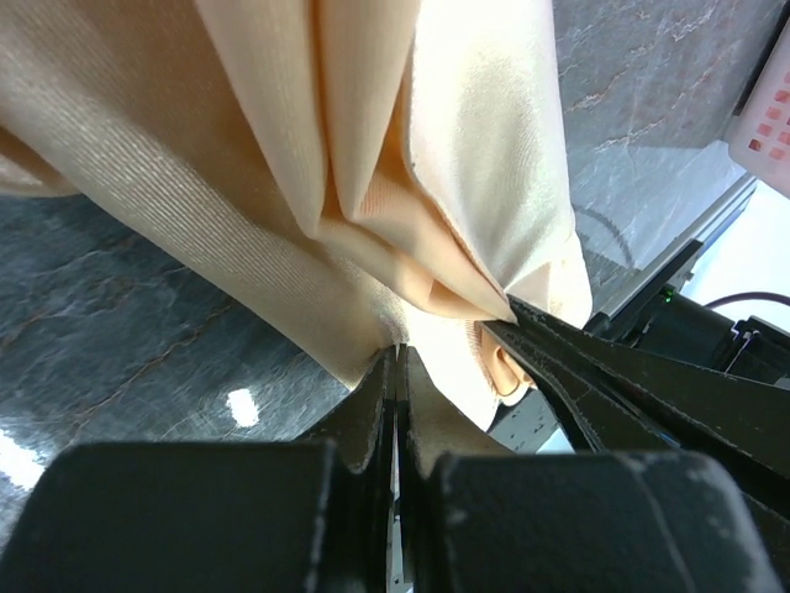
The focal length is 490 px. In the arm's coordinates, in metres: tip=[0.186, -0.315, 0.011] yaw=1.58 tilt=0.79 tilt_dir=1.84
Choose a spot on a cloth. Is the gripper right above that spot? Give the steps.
Cloth: pixel (349, 161)
Where the gripper would land: (383, 349)
Gap right in the picture: about -0.021 m
Gap up in the picture: about 0.074 m
Picture right, in the arm's axes = (cos(yaw), sin(yaw)) = (cos(1.58), sin(1.58)) = (-0.009, 1.000)
Picture up, in the arm's axes = (-sin(yaw), cos(yaw)) = (-1.000, -0.009)
Move = gap right * picture right + gap up * picture up = -0.021 * (-0.009, 1.000) + 0.074 * (-1.000, -0.009) = (-0.074, -0.022) m
Target = tip + move = (0.186, -0.315) + (-0.074, -0.022) = (0.112, -0.337) m
Distance to move = sqrt((-0.074)^2 + (-0.022)^2) = 0.077 m
Lined up (within 0.02 m)? 0.077 >= 0.02, so no
